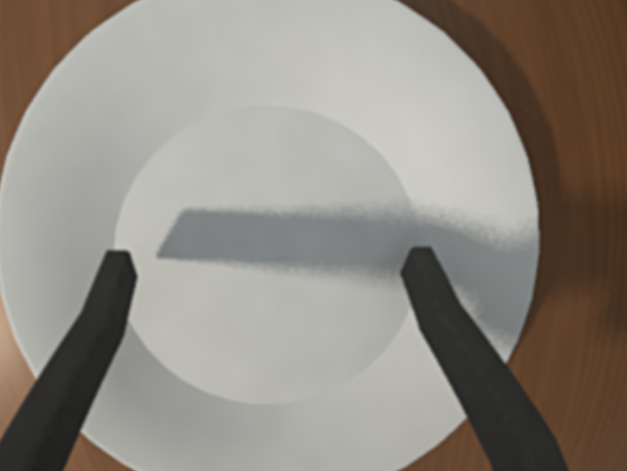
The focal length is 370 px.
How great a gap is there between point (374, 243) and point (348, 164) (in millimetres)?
29

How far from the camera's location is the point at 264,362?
135 millimetres

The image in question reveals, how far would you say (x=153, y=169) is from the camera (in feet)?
0.387

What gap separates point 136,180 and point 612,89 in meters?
0.231

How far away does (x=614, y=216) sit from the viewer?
153 mm

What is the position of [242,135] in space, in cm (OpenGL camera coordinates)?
(-2.3, 3.4, -12.0)

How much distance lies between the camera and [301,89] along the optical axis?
0.387 ft

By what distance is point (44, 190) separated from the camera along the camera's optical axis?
0.336ft

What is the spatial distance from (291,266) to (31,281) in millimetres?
97

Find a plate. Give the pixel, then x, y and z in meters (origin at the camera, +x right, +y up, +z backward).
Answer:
[266,229], at (-0.016, 0.002, -0.127)

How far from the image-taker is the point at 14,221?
0.323 ft

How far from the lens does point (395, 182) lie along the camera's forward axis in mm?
130

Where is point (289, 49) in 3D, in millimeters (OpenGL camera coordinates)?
(-6, 60, -110)

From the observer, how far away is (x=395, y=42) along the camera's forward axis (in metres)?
0.108

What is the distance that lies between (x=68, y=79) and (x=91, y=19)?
0.123 ft
